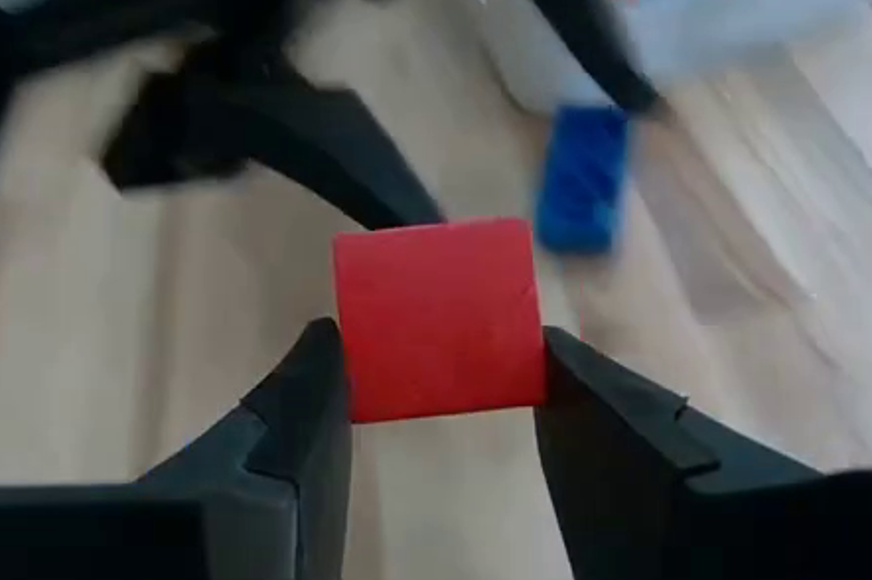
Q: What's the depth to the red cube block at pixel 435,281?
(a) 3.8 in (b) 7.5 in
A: (a) 3.8 in
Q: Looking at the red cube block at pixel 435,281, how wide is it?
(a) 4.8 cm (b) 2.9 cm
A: (b) 2.9 cm
